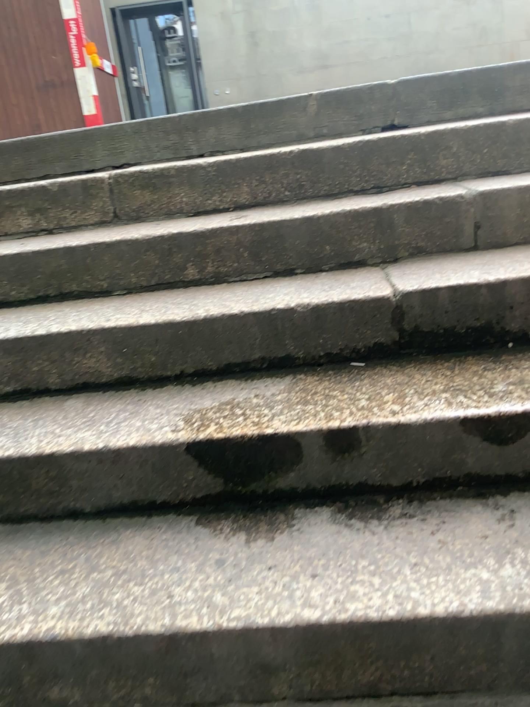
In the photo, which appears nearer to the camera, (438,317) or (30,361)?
(438,317)

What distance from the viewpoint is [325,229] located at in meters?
1.69

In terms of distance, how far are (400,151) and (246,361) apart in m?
0.90

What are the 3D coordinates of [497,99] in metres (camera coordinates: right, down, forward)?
(0.81, -0.86, 2.03)

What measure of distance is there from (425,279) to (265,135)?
3.33 ft

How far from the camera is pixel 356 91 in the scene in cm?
215

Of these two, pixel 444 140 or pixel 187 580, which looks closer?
pixel 187 580

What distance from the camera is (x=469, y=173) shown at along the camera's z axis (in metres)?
1.85

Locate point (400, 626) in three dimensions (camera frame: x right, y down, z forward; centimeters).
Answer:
(22, 45, 94)

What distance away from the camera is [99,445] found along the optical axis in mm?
1266

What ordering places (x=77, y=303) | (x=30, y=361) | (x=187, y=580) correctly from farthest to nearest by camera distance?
(x=77, y=303), (x=30, y=361), (x=187, y=580)

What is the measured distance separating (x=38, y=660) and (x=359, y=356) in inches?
37.0

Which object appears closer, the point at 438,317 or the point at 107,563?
the point at 107,563

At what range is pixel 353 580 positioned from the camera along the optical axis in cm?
100

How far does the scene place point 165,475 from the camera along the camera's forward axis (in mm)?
1276

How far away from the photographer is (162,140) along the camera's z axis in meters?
2.21

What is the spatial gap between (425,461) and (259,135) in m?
1.45

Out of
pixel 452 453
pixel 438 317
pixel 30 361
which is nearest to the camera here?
pixel 452 453

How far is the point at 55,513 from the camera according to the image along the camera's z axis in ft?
4.34

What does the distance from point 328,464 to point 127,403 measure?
0.52 metres

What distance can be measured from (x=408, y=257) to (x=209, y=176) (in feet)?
2.39

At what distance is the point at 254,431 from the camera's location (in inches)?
47.9

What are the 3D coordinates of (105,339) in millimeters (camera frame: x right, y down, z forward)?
(-412, -16, 1516)
